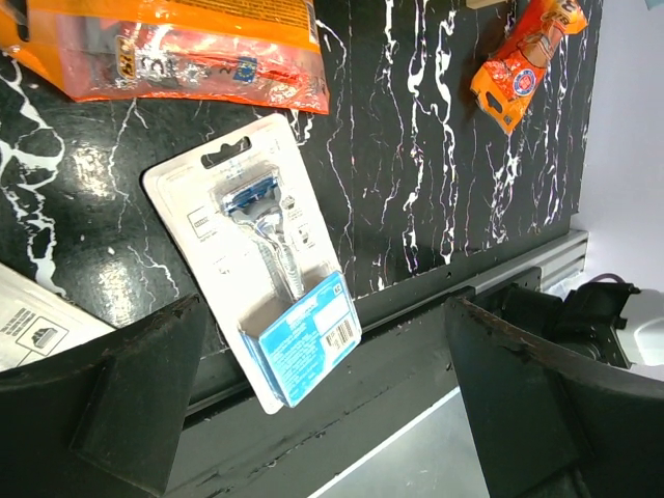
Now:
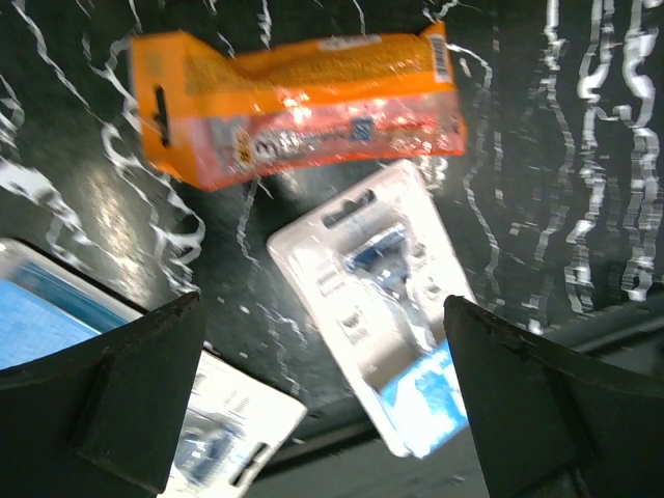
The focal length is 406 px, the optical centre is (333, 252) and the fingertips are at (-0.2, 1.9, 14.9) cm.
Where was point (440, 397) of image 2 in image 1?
[310, 344]
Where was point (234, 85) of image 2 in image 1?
out of view
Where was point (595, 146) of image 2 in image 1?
[416, 132]
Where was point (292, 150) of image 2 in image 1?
[177, 75]
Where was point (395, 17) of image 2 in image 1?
out of view
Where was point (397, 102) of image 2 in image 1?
[277, 50]
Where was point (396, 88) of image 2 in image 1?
[278, 36]
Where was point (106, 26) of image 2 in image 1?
out of view
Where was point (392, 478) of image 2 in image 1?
[263, 439]
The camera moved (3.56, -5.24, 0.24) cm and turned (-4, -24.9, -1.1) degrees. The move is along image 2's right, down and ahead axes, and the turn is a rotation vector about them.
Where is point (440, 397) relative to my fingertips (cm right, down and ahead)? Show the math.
Same point in image 1: (310, 344)
Lens distortion: small
With the camera's turn undone = (310, 344) rotated by (4, 24.9, 1.1) degrees = (492, 321)
Disparity in y = 321 - 397 = -76 px
Pixels from centre = 321 - 252 = 69 px
Depth = (focal length · move down - pixels from centre · move ahead) / disparity = (406 · (-5.24) - 69 · 0.24) / (-76) = (-2127.44 - 16.56) / (-76) = -2144 / (-76) = 28.2 cm
Right of the camera = (x - centre x) · depth / focal length = (440 - 333) · 28.2 / 406 = 7.4 cm
Down from the camera = (y - centre y) · depth / focal length = (397 - 252) · 28.2 / 406 = 10.1 cm
Offset = (right, down, depth) - fingertips = (7.4, 10.1, 28.2) - (-0.2, 1.9, 14.9) = (7.6, 8.2, 13.3) cm
Between the fingers? no
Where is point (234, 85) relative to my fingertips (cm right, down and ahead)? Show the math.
Same point in image 1: out of view, so can't triangulate
Depth by eye ≈ 18.8 cm
Right of the camera = (x - centre x) · depth / focal length = (234 - 333) · 18.8 / 406 = -4.6 cm
Down from the camera = (y - centre y) · depth / focal length = (85 - 252) · 18.8 / 406 = -7.7 cm
Offset = (right, down, depth) - fingertips = (-4.6, -7.7, 18.8) - (-0.2, 1.9, 14.9) = (-4.4, -9.6, 3.9) cm
Between the fingers? no
